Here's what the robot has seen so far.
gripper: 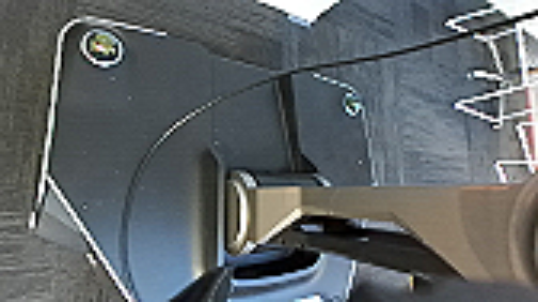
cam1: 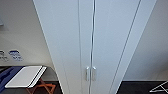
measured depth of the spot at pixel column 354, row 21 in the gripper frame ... 1.210 meters
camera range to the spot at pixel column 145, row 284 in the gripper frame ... 0.417 meters
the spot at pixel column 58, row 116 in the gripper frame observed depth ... 0.396 meters
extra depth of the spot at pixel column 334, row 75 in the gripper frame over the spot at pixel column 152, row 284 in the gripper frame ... 0.689 meters
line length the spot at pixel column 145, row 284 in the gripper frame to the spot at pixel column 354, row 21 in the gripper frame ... 1.231 meters
